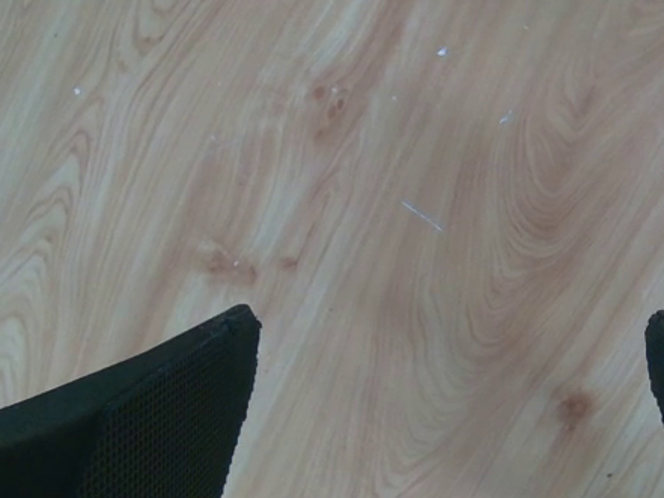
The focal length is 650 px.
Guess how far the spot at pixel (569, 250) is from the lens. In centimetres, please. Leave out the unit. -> 26
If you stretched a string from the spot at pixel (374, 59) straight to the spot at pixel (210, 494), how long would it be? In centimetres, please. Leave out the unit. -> 21
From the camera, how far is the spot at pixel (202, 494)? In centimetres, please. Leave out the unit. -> 13
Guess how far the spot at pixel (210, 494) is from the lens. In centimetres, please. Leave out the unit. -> 13
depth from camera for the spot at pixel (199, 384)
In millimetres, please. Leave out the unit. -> 123
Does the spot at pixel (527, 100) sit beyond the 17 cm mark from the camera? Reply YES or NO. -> YES.
